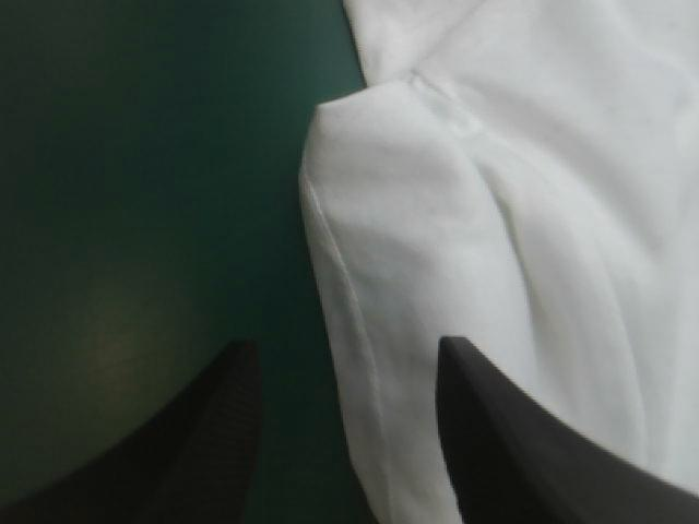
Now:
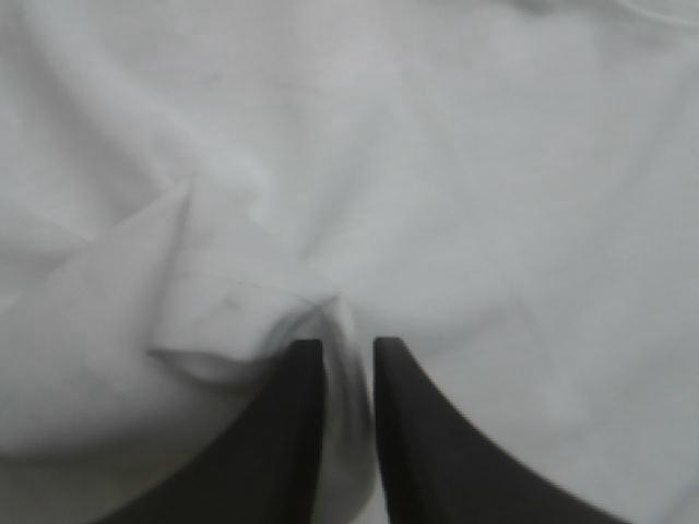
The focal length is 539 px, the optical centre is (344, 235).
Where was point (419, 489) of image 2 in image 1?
on the gripper
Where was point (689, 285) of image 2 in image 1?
out of view
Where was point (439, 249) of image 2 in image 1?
out of view
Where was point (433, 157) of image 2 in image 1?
out of view
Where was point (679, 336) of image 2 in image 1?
out of view
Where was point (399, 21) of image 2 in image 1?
out of view
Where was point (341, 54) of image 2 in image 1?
out of view
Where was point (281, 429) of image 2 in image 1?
on the gripper
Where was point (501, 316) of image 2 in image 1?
out of view
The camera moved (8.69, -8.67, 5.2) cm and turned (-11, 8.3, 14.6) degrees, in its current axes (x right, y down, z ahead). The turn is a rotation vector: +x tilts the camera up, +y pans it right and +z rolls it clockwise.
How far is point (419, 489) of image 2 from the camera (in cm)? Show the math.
Same point in image 1: it moves with the camera, so can't triangulate
Depth by eye ≈ 6.5 cm
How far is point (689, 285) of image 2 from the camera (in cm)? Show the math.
Same point in image 1: out of view, so can't triangulate
Depth by eye ≈ 15.3 cm
